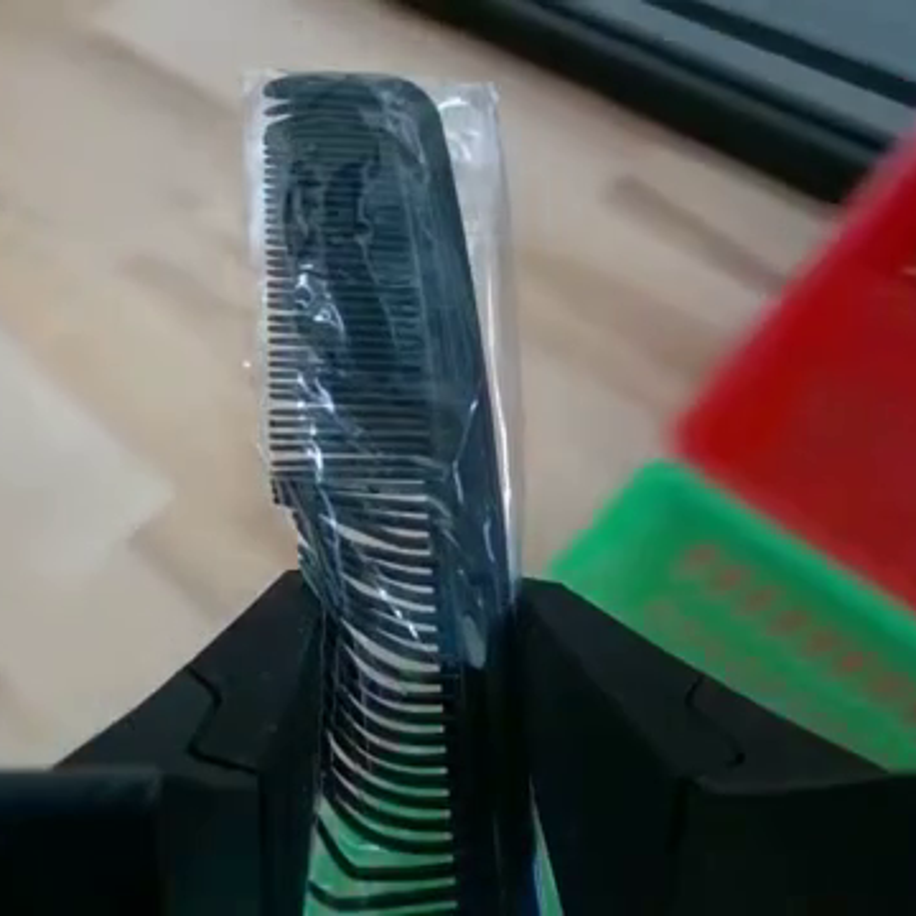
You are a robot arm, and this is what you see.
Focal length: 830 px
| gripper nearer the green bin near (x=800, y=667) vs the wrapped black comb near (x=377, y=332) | the wrapped black comb |
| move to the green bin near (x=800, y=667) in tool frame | right 8.8 cm, down 4.8 cm and forward 5.4 cm |
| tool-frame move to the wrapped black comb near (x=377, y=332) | left 0.5 cm, up 3.4 cm and forward 1.0 cm |
